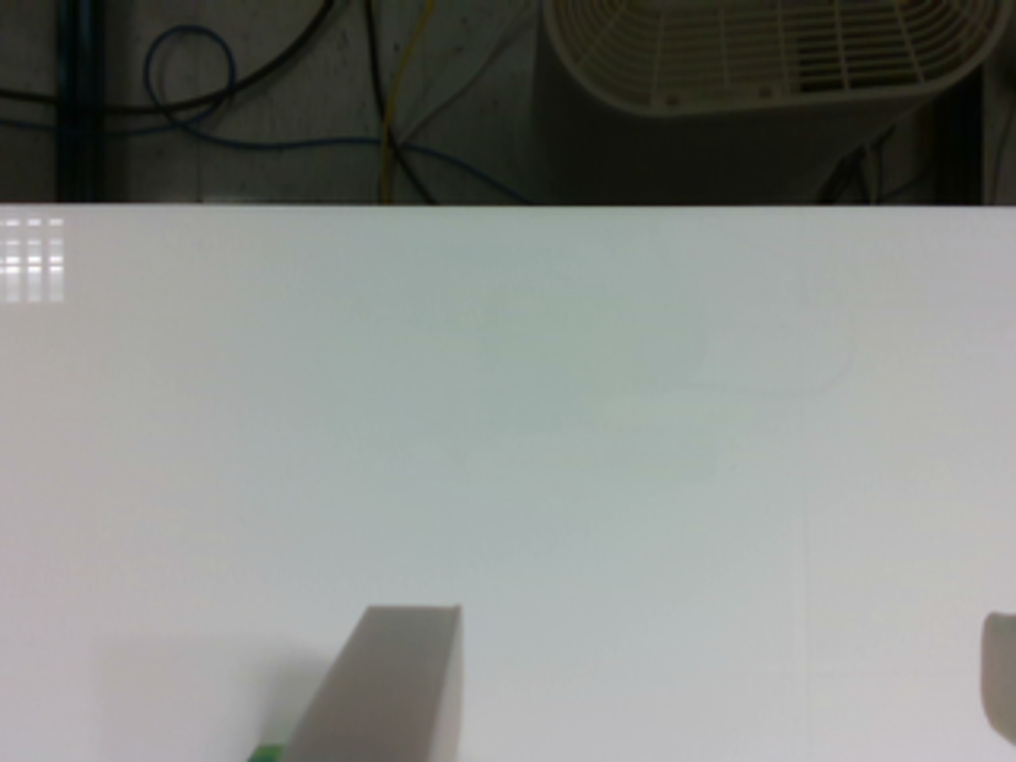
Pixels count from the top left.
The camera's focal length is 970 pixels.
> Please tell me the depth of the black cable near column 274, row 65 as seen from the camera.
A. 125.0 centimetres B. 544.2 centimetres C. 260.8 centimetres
A.
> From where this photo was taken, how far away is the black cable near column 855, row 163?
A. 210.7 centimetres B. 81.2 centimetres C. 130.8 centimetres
C.
